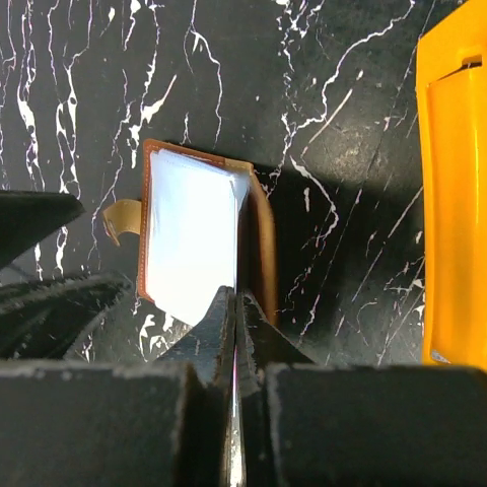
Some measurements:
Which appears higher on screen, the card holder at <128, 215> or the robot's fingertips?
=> the card holder at <128, 215>
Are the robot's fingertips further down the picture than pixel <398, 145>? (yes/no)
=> yes
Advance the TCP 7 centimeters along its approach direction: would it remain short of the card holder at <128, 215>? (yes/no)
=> yes
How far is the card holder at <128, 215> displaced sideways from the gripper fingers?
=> left by 0.070 meters
